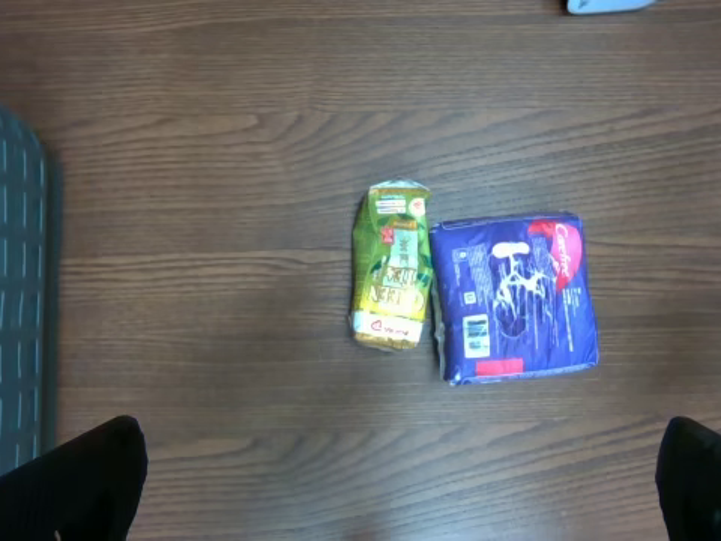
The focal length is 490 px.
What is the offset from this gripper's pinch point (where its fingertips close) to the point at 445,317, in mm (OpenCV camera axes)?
(63, 4, 293)

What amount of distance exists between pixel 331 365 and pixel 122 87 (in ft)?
1.02

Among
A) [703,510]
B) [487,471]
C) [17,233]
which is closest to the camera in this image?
[703,510]

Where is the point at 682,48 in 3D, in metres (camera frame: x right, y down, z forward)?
(0.305, -0.210, 0.439)

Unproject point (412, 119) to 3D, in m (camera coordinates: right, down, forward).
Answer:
(0.048, -0.137, 0.441)

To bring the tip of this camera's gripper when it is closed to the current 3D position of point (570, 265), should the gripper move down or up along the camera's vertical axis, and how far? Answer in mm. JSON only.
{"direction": "up", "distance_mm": 38}

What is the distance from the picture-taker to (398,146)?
0.44 metres

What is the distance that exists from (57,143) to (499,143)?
1.296 ft

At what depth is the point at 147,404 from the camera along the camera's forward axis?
434mm

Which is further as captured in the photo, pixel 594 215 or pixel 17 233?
pixel 594 215

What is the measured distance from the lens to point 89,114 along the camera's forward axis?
17.65 inches

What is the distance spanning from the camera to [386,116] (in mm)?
442

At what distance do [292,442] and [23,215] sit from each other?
0.28 metres

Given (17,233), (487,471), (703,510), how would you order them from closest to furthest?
(703,510)
(17,233)
(487,471)

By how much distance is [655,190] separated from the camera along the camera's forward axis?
433 millimetres

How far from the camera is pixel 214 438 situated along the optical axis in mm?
431

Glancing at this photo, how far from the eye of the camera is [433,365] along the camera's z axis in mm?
430

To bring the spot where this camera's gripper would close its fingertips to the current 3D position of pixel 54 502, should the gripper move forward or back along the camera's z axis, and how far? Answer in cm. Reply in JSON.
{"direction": "back", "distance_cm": 2.2}

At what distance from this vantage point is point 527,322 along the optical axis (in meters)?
0.37

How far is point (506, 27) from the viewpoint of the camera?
1.456 ft

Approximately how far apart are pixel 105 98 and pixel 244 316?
0.23 m

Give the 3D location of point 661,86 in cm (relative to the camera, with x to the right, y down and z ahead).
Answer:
(28.3, -17.3, 43.8)

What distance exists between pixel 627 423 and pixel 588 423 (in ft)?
0.12

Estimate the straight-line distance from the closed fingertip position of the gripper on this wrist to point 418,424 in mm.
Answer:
352

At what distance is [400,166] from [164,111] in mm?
216

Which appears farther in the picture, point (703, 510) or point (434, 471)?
point (434, 471)
